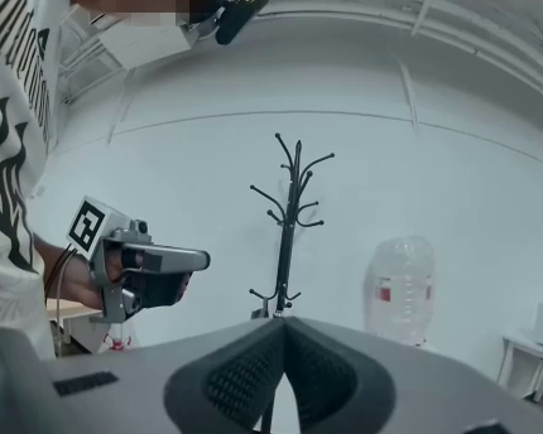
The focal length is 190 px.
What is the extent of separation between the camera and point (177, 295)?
0.768ft

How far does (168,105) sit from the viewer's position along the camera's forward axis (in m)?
1.447

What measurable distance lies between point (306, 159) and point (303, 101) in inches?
18.32

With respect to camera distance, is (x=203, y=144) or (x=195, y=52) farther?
(x=195, y=52)

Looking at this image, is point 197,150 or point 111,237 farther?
point 197,150

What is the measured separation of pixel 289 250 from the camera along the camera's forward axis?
31.18 inches

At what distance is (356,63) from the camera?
120.9 centimetres

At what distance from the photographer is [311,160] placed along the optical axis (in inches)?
42.97

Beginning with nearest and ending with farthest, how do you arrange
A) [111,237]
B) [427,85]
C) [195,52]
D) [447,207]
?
[111,237] → [447,207] → [427,85] → [195,52]

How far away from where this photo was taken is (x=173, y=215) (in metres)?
1.190

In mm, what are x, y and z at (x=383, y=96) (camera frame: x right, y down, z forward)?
(785, -869, 1105)

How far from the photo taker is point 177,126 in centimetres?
136.0

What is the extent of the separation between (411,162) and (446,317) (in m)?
0.951

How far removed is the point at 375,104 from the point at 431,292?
120.3 centimetres

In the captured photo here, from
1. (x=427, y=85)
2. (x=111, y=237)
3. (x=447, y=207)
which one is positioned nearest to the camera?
(x=111, y=237)

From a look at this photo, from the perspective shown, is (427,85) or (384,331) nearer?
(384,331)

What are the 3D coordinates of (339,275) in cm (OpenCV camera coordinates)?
(35.2, 30.7, 93.2)

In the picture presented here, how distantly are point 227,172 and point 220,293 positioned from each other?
28.93 inches

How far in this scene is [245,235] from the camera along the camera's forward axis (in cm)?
107.2

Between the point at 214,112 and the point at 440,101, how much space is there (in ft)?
5.723

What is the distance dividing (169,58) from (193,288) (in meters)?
2.384

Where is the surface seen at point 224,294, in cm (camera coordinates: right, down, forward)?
(-27.2, 43.9, 102.1)

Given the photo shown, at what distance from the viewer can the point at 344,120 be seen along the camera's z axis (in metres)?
1.110
